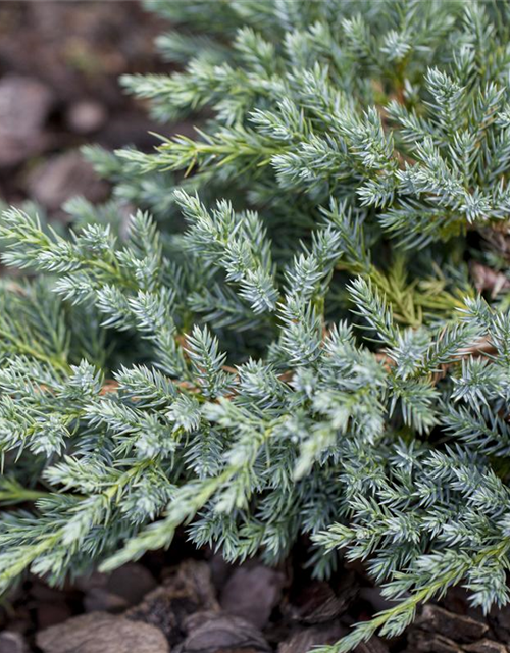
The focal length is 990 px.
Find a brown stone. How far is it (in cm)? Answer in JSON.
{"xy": [65, 181], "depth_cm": 46.5}
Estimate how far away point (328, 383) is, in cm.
29.7
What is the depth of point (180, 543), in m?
0.362
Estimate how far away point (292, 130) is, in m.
0.325
